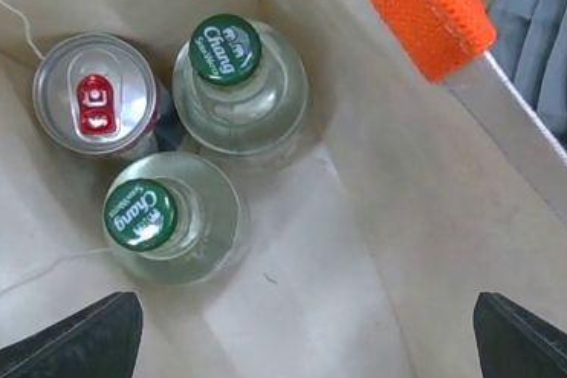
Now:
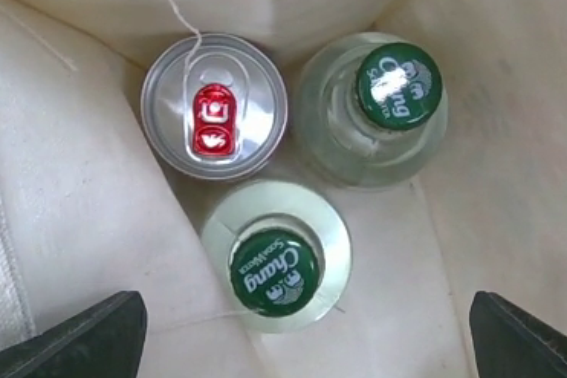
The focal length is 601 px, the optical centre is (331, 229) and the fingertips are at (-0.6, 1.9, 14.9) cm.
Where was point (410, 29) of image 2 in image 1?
[281, 17]
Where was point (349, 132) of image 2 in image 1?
[208, 101]
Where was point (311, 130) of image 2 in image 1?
[185, 108]
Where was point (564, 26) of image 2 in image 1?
out of view
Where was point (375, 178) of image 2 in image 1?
[250, 142]
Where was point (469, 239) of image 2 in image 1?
[372, 198]
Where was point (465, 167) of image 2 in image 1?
[351, 130]
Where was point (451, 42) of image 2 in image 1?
[305, 17]
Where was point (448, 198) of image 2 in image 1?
[349, 164]
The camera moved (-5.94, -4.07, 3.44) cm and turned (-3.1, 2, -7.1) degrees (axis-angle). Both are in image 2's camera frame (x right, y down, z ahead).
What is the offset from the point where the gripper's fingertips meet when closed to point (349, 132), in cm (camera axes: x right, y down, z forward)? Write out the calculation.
Match in image 1: (208, 101)
Lens distortion: small
With the camera's turn undone = (208, 101) rotated by (3.1, -2, 7.1) degrees = (203, 50)
Parallax in x = 203 - 349 = -146 px
Pixels from centre = 203 - 331 = -128 px
Depth = (focal length * move right - pixels from centre * move ahead) / parallax = (601 * (-5.94) - (-128) * 3.44) / (-146) = (-3569.94 - (-440.32)) / (-146) = -3129.62 / (-146) = 21.4 cm
Right of the camera = (x - centre x) * depth / focal length = (349 - 331) * 21.4 / 601 = 0.6 cm
Down from the camera = (y - centre y) * depth / focal length = (132 - 229) * 21.4 / 601 = -3.5 cm
From the fingertips = (right, down, depth) - fingertips = (0.6, -3.5, 21.4) - (-0.6, 1.9, 14.9) = (1.2, -5.4, 6.5) cm
Between the fingers? no
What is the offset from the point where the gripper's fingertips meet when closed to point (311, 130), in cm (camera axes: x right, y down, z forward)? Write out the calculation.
Match in image 1: (185, 108)
Lens distortion: small
With the camera's turn undone = (185, 108) rotated by (3.1, -2, 7.1) degrees = (179, 54)
Parallax in x = 179 - 311 = -132 px
Pixels from centre = 179 - 331 = -152 px
Depth = (focal length * move right - pixels from centre * move ahead) / parallax = (601 * (-5.94) - (-152) * 3.44) / (-132) = (-3569.94 - (-522.88)) / (-132) = -3047.06 / (-132) = 23.1 cm
Right of the camera = (x - centre x) * depth / focal length = (311 - 331) * 23.1 / 601 = -0.8 cm
Down from the camera = (y - centre y) * depth / focal length = (130 - 229) * 23.1 / 601 = -3.8 cm
From the fingertips = (right, down, depth) - fingertips = (-0.8, -3.8, 23.1) - (-0.6, 1.9, 14.9) = (-0.2, -5.7, 8.2) cm
Between the fingers? no
